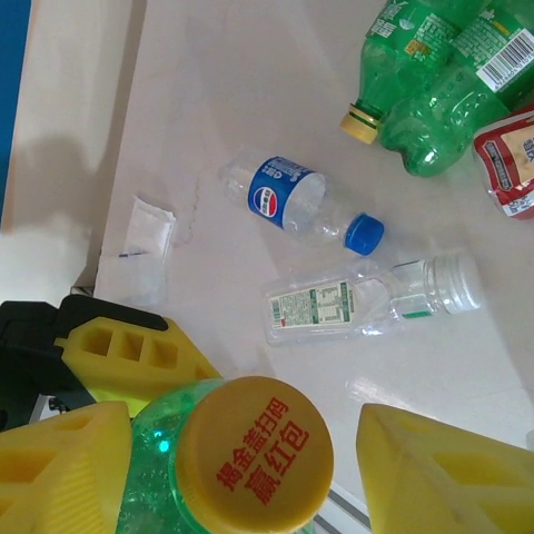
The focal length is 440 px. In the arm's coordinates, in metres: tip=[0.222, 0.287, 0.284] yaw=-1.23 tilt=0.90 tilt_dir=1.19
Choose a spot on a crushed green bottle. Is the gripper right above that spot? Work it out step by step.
Crushed green bottle: pixel (521, 41)
Where the gripper would land: (244, 423)
Error right in the picture ~ 0.019 m
Error up in the picture ~ 0.173 m
Picture right, in the arm's axes = (cos(yaw), sin(yaw)) = (cos(-1.23), sin(-1.23)) = (0.334, -0.942)
Picture up, in the arm's axes = (-sin(yaw), cos(yaw)) = (0.942, 0.334)
Move = error right * picture right + error up * picture up = 0.019 * (0.334, -0.942) + 0.173 * (0.942, 0.334) = (0.169, 0.040) m
Target = tip + move = (0.222, 0.287) + (0.169, 0.040) = (0.391, 0.327) m
Length of the move = sqrt(0.169**2 + 0.040**2) = 0.174 m
Lined up (within 0.02 m)? 0.174 >= 0.02, so no
